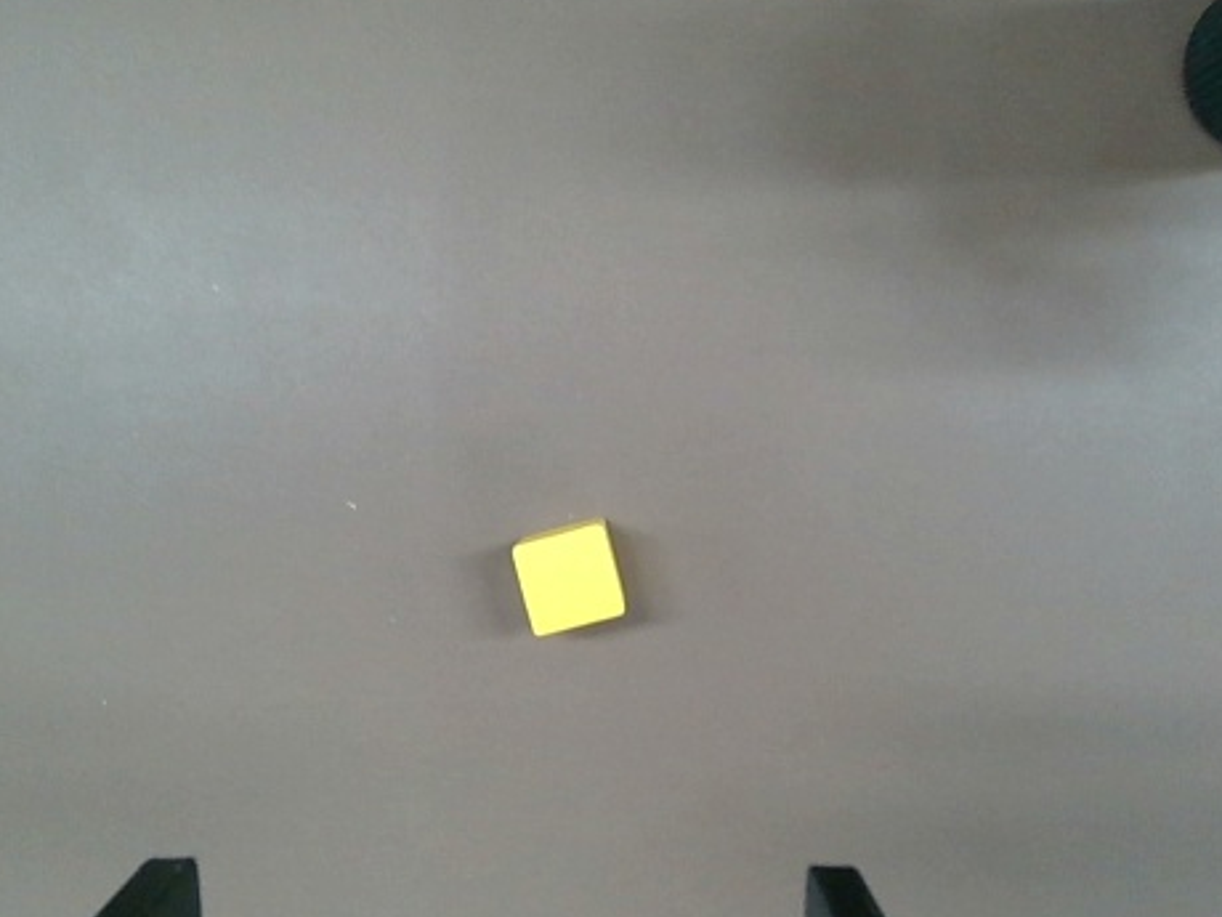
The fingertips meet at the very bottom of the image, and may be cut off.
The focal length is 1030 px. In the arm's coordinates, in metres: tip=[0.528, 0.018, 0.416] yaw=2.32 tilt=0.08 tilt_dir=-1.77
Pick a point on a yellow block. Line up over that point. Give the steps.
Yellow block: at (569, 578)
Spot straight below the gripper: (588, 598)
Gap right in the image ≈ -0.010 m
Gap up in the image ≈ 0.010 m
Image right, in the arm's axes = (cos(yaw), sin(yaw)) = (cos(2.32), sin(2.32)) = (-0.681, 0.732)
Image up, in the arm's axes = (-sin(yaw), cos(yaw)) = (-0.732, -0.681)
Move = gap right × image right + gap up × image up = -0.010 × (-0.681, 0.732) + 0.010 × (-0.732, -0.681) = (-0.001, -0.014) m
Goal = tip + move = (0.528, 0.018) + (-0.001, -0.014) = (0.527, 0.004) m
Length of the move = √((-0.001)² + (-0.014)²) = 0.014 m
Lined up before the move (within 0.02 m)? 0.014 < 0.02, so yes
